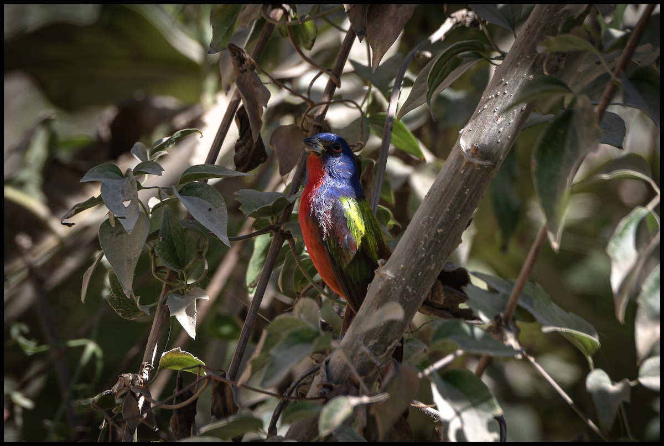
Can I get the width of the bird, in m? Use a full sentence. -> From the image, the width of the bird is estimated at 0.040 m.
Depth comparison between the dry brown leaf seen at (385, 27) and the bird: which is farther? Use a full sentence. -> Depth comparison of the dry brown leaf seen at (385, 27) and the bird: the farther is the bird.
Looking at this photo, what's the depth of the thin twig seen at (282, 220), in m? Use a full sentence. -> The z-distance from the camera to the thin twig seen at (282, 220) is 0.414 m.
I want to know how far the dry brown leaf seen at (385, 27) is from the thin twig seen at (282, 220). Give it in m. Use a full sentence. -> The dry brown leaf seen at (385, 27) and the thin twig seen at (282, 220) are 0.106 m apart.
